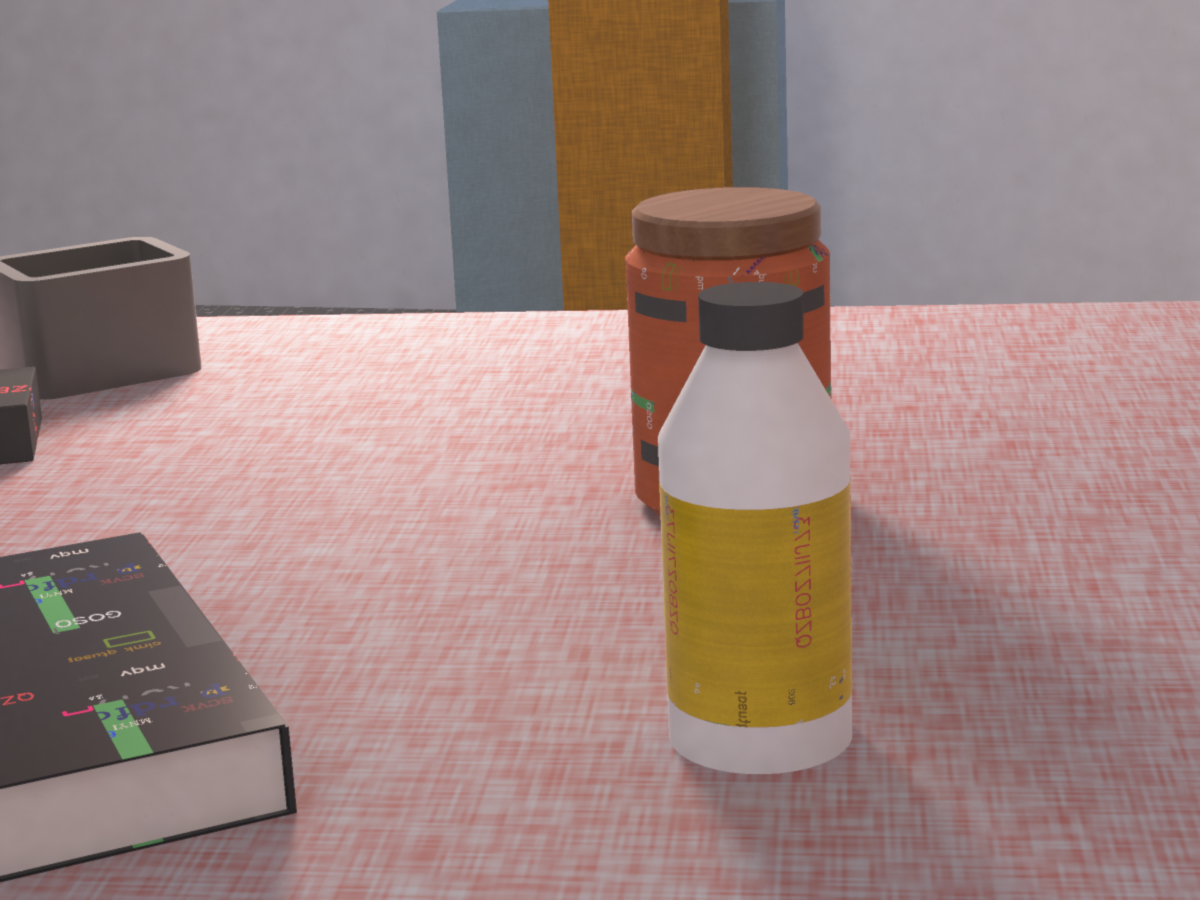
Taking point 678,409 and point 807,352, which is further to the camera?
point 807,352

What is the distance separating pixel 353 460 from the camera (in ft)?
3.038

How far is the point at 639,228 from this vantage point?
2.637 ft

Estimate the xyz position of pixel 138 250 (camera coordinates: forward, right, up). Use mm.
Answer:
(1118, -247, 107)

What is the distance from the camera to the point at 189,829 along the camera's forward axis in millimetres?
592

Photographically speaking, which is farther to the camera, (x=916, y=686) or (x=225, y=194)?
(x=225, y=194)

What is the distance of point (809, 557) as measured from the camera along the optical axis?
23.50 inches

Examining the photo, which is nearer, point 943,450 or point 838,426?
point 838,426

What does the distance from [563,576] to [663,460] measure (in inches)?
7.06

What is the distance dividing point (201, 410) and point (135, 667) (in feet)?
1.277

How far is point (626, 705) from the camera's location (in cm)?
66.4

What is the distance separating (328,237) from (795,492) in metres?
3.886

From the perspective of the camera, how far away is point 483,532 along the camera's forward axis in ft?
2.714

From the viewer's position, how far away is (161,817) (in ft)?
1.929

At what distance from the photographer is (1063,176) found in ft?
13.062

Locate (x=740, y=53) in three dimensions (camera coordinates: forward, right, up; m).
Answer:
(3.260, 0.219, 0.618)

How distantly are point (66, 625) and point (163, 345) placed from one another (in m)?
0.413

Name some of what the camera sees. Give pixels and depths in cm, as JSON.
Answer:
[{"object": "bottle", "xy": [756, 544], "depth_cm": 59.2}]
